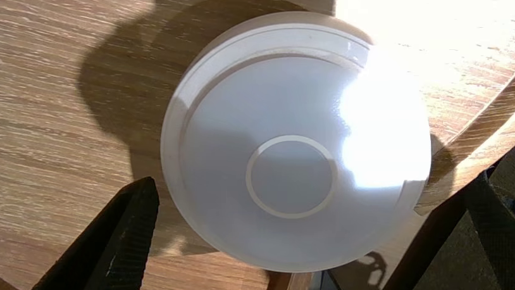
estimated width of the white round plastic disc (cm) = 7.6
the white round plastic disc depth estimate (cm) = 10.9
